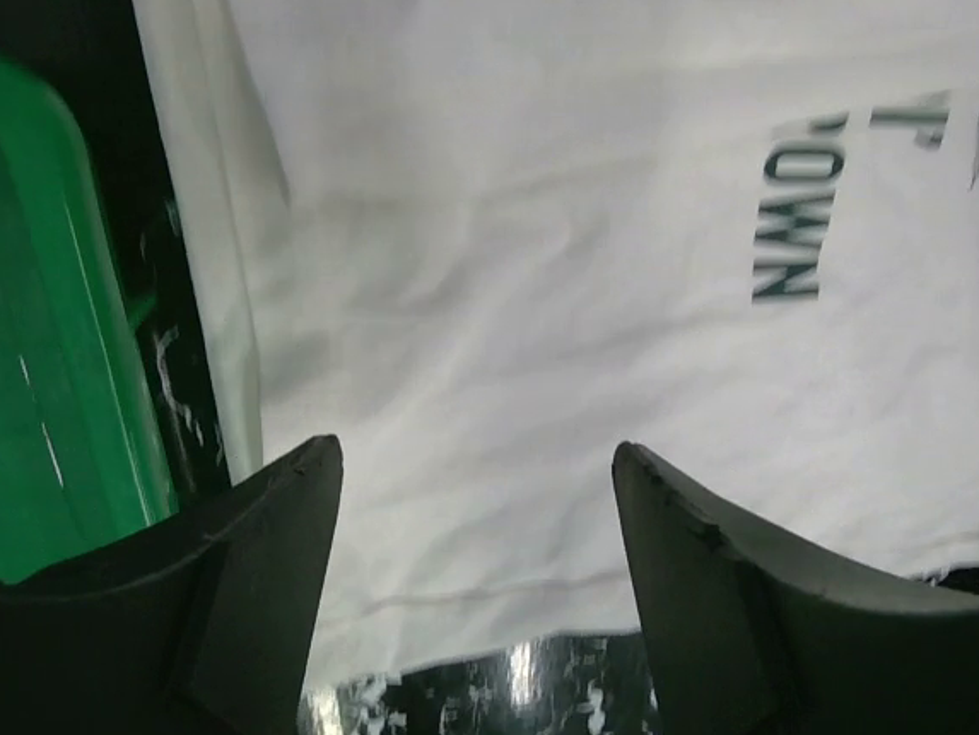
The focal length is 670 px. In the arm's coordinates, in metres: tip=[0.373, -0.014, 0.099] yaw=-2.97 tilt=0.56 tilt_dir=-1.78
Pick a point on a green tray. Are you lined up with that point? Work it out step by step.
Green tray: pixel (52, 469)
Going straight down, the gripper lands at: (424, 341)
Error right in the picture ≈ -0.123 m
Error up in the picture ≈ -0.038 m
Picture right, in the arm's axes = (cos(yaw), sin(yaw)) = (cos(-2.97), sin(-2.97)) = (-0.985, -0.171)
Picture up, in the arm's axes = (-sin(yaw), cos(yaw)) = (0.171, -0.985)
Move = error right × picture right + error up × picture up = -0.123 × (-0.985, -0.171) + (-0.038) × (0.171, -0.985) = (0.115, 0.058) m
Goal = tip + move = (0.373, -0.014) + (0.115, 0.058) = (0.488, 0.044) m
Distance to move = √(0.115² + 0.058²) = 0.129 m
Lined up (within 0.02 m)? 0.129 ≥ 0.02, so no
